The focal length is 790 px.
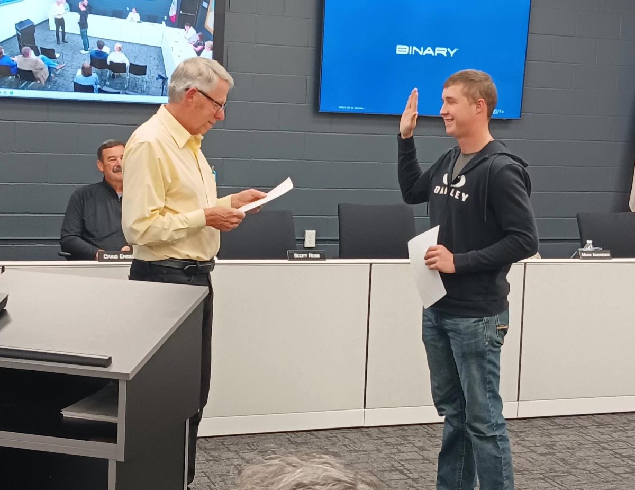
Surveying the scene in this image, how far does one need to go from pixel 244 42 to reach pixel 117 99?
33.3 inches

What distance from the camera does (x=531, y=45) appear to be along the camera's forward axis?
208 inches

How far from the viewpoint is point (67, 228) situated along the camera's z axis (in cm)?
399

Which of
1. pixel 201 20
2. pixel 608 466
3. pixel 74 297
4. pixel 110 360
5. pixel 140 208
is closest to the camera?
pixel 110 360

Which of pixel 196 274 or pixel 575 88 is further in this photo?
pixel 575 88

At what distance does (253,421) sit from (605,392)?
1.70m

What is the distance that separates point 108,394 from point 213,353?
5.90 ft

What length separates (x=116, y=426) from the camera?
4.51 ft

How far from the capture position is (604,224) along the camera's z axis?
4.37m

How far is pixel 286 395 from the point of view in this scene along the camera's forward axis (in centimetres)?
338

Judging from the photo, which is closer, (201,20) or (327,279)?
(327,279)

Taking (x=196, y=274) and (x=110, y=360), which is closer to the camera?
(x=110, y=360)

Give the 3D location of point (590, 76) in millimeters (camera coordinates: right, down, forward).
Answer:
(1889, -1169, 5449)

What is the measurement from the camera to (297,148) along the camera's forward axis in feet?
16.4

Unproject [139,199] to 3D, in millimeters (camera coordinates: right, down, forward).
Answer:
(-536, -137, 2377)

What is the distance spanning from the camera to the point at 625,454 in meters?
3.29

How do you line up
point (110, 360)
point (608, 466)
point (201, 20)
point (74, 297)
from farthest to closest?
point (201, 20) > point (608, 466) > point (74, 297) > point (110, 360)

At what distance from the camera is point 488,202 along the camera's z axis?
226 cm

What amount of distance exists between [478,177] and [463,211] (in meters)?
0.11

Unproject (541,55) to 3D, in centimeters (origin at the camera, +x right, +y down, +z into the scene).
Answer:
(151, -128, 532)

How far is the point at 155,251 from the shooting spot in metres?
2.49

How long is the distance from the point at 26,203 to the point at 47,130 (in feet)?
1.44

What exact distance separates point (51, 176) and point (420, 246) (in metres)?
2.88
